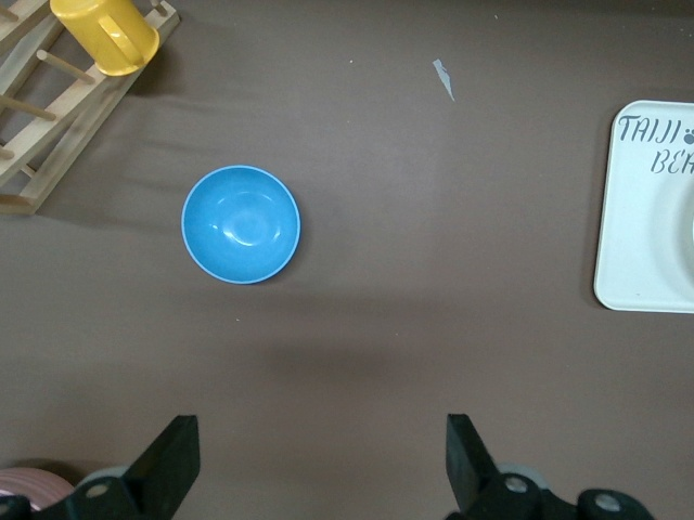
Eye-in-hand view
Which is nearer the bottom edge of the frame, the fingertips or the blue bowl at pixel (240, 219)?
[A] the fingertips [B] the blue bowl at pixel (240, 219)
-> [A]
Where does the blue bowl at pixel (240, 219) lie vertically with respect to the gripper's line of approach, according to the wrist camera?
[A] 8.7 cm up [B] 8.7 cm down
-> [A]
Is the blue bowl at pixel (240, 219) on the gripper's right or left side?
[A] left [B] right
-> [A]
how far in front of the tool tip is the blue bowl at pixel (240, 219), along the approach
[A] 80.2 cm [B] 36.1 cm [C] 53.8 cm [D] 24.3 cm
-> [B]
